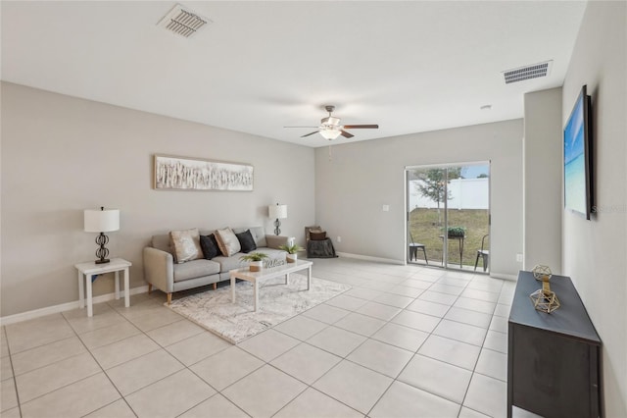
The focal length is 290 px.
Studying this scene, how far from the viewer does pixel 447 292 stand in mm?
4340

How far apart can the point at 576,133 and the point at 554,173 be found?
67.2 inches

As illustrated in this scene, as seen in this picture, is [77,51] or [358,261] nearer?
[77,51]

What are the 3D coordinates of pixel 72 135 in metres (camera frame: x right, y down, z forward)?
(-3.12, -0.95, 3.73)

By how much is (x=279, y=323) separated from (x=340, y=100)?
116 inches

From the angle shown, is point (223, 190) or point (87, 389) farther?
point (223, 190)

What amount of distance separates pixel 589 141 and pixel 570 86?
159 cm

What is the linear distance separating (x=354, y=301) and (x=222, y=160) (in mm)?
3469

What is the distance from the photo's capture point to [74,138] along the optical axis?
3.74m

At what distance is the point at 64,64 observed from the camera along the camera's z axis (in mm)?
2869

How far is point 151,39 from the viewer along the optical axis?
2.45 m

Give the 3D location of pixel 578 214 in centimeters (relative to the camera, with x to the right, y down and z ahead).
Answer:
(202, 4, 219)

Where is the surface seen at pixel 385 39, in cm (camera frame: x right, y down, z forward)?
(61, -143, 244)

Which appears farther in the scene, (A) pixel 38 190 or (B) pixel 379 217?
(B) pixel 379 217

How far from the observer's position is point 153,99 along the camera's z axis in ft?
12.7

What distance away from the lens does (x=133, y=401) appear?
2029 millimetres

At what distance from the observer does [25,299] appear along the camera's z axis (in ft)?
11.2

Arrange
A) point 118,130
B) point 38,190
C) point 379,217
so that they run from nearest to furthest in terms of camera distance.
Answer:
point 38,190 < point 118,130 < point 379,217

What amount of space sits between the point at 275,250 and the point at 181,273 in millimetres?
1797

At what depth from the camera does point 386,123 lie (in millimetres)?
5086

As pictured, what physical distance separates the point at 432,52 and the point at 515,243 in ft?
12.7

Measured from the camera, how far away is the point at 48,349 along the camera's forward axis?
2.73 meters

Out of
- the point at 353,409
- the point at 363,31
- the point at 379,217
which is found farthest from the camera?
the point at 379,217
